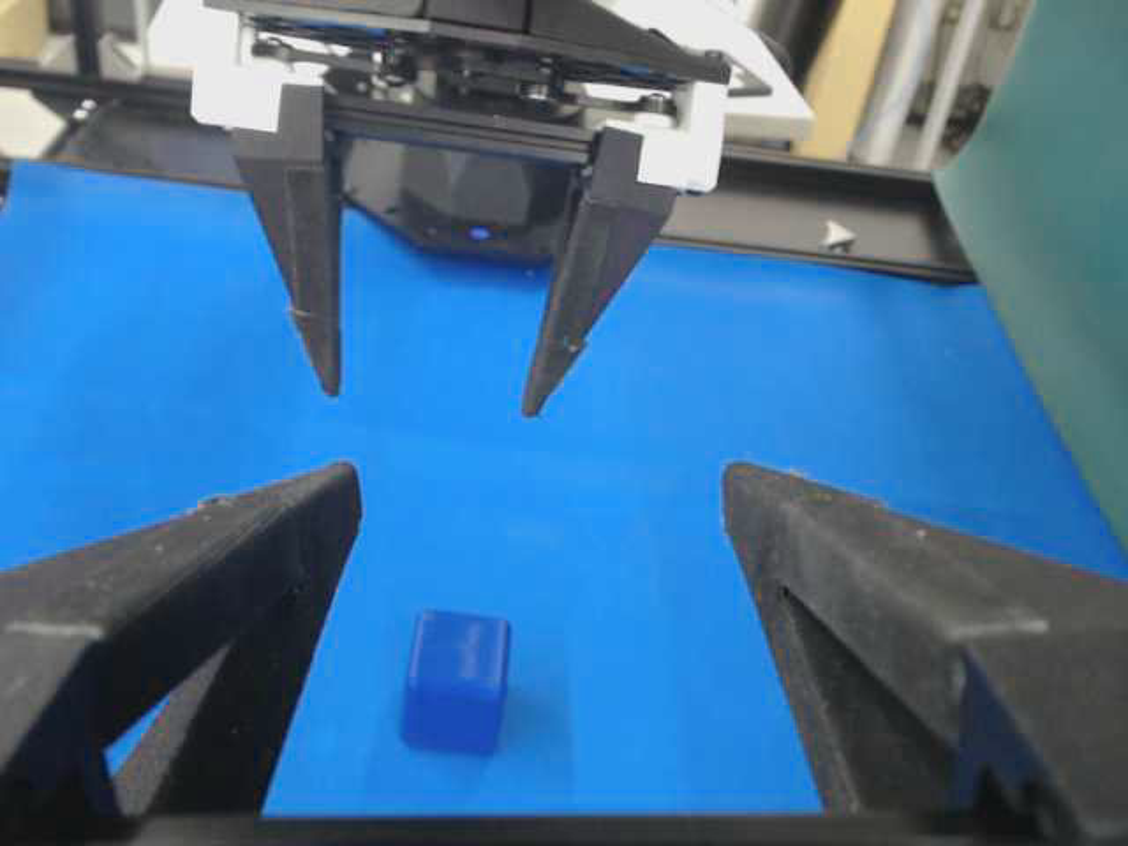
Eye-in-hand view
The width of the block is 3.7 cm.
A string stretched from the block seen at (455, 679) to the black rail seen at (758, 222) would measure 53.7 cm.
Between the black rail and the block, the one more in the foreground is the block.
